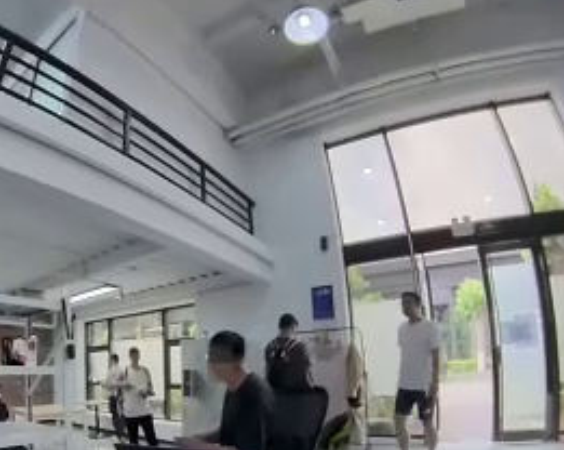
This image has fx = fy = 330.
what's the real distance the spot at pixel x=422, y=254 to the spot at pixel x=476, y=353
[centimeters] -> 137.8 cm
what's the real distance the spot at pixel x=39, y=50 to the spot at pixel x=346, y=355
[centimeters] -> 417.9 cm
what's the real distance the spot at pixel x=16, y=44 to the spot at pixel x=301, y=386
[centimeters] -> 302.1 cm
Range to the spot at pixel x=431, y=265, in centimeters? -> 431.9 cm
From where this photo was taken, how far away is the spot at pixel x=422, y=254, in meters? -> 4.350 m
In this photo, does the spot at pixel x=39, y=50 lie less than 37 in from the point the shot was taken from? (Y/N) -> N
